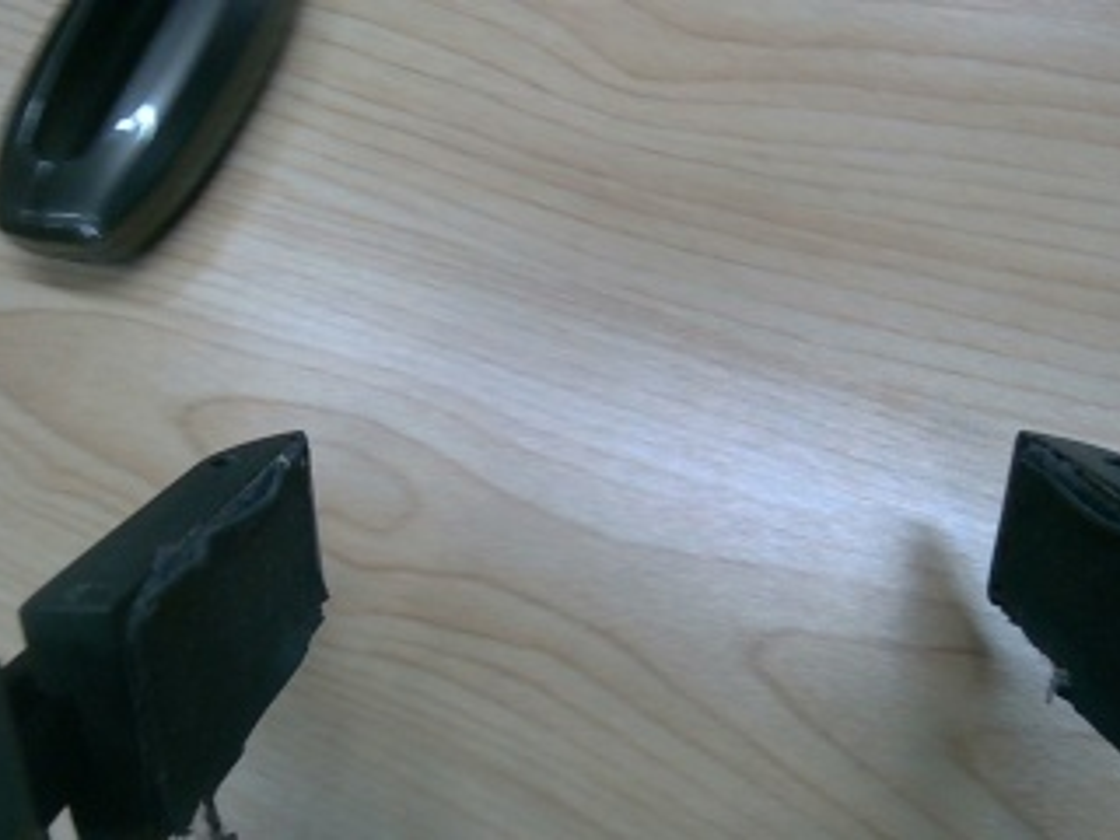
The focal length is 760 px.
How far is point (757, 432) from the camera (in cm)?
12.0
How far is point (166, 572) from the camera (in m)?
0.062
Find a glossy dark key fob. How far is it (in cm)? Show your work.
Location: (141, 85)
Edges: (35, 61), (219, 153)
Apparent size = √((219 − 35)² + (153 − 61)²) = 206 px
True size ≈ 3.7 cm
Distance from the camera = focal length × true size / apparent size = 760 × 3.7 / 206 = 13.7 cm
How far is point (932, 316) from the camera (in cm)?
12.4
